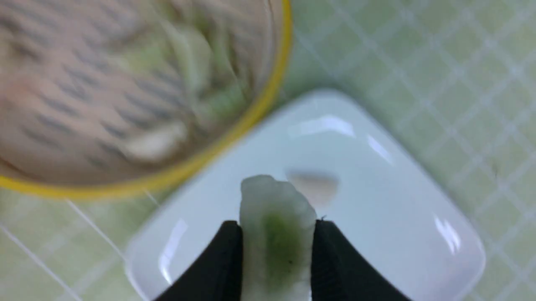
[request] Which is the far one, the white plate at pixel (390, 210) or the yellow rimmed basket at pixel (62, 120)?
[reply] The white plate.
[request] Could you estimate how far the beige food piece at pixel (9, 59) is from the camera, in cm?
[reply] 26.0 cm.
